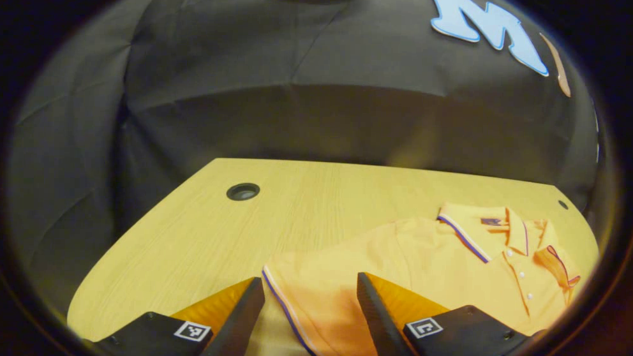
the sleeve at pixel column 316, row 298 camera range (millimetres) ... 148
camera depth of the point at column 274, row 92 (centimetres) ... 39
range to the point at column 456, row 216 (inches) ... 10
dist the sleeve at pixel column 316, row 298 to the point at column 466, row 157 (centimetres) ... 47
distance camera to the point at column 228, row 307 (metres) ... 0.09
